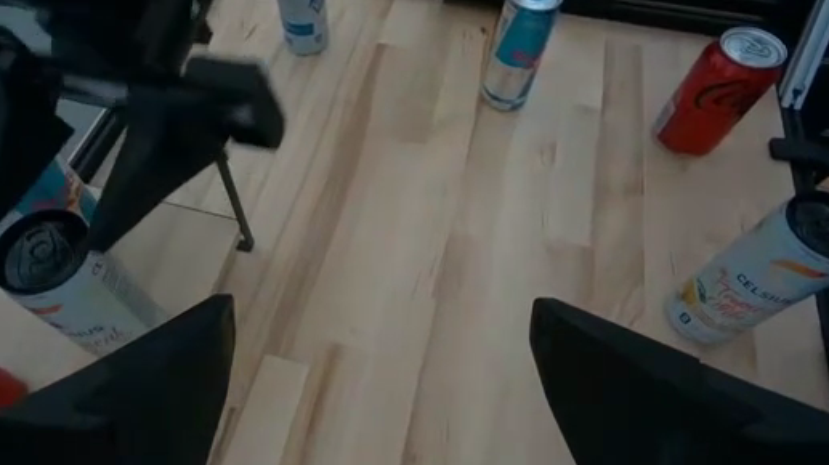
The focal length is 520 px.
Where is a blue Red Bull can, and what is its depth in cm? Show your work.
Location: (523, 29)
Edge pixels: (496, 35), (542, 50)
Span in pixels = √((542 - 496)² + (50 - 35)²) = 48 px
True span ≈ 4.9 cm
Distance from the camera = focal length × true span / span in pixels = 520 × 4.9 / 48 = 53.1 cm
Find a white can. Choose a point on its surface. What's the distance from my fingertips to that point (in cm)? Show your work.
Where the fingertips would meet: at (397, 327), depth ≈ 11.0 cm
White can: at (69, 284), depth ≈ 28.0 cm
Ahead = object depth - fingertip depth = 28.0 - 11.0 = 17.0 cm
Right of the fingertips ≈ -16.2 cm
Down from the fingertips ≈ 0.7 cm
Distance = √(ahead² + right² + down²) = √(17.0² + (-16.2)² + 0.7²) = 23.5 cm
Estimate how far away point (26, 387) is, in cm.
40.1
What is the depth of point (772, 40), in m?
0.480
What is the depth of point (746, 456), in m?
0.059
